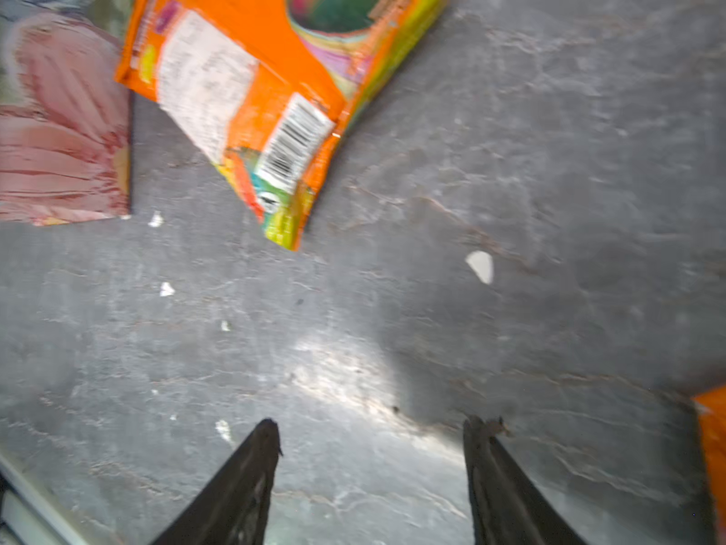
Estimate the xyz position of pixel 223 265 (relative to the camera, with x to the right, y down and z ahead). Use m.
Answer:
(-0.077, -0.004, 0.172)

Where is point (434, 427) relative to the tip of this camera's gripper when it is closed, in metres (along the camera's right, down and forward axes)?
(0.030, 0.013, 0.034)

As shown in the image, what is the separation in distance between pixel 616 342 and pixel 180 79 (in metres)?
0.208

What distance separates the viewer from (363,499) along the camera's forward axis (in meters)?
0.143

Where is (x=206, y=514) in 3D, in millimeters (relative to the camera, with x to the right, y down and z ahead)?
(-32, 46, 65)

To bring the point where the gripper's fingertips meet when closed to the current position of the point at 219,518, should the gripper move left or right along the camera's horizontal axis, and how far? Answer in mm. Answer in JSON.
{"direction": "left", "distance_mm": 31}

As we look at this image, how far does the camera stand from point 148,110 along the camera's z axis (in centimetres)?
19.4

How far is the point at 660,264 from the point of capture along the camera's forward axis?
10.1 cm

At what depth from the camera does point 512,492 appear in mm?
64

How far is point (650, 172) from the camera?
0.334ft

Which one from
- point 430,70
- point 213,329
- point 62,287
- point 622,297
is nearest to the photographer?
point 622,297

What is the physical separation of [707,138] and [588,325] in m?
0.067

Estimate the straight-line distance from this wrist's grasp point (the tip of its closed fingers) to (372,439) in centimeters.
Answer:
5.0

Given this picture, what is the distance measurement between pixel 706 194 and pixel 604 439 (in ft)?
0.274

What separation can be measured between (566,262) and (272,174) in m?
0.119

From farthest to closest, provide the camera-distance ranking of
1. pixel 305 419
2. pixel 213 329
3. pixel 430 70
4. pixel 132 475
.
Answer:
pixel 132 475, pixel 213 329, pixel 305 419, pixel 430 70

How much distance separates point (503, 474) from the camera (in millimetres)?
69

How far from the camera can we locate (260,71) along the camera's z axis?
125 millimetres

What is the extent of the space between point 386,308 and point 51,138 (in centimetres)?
19.4

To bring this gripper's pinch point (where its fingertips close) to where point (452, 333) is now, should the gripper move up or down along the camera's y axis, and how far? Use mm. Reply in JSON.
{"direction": "up", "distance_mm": 24}

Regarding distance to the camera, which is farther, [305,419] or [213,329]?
[213,329]

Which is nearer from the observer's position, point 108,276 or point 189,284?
point 189,284

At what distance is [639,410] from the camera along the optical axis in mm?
104

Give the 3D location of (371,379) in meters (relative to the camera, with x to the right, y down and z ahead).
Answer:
(0.004, 0.045, 0.140)

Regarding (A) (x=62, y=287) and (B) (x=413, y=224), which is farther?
(A) (x=62, y=287)

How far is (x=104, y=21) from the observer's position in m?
0.181

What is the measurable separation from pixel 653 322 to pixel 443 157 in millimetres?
91
